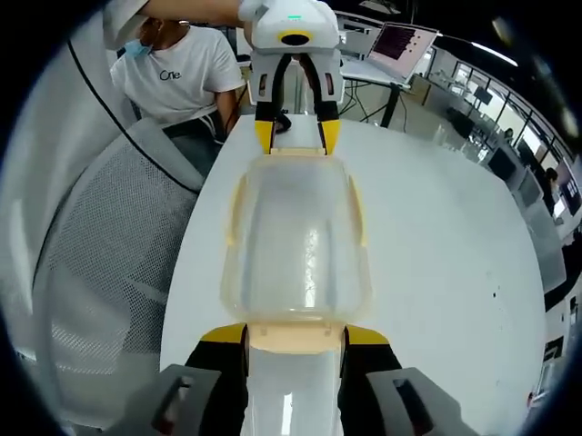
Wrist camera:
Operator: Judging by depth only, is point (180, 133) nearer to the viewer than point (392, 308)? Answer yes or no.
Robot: No.
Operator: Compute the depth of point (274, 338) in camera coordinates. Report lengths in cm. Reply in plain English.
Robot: The distance between the camera and point (274, 338) comes out to 10.6 centimetres.
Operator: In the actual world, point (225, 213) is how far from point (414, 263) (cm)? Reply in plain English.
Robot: Point (414, 263) lies at a distance from point (225, 213) of about 29.7 centimetres.
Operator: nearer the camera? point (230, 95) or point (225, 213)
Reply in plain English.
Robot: Looking at point (230, 95) and point (225, 213), what sits nearer the lens is point (225, 213).
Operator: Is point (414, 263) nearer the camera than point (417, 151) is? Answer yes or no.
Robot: Yes.
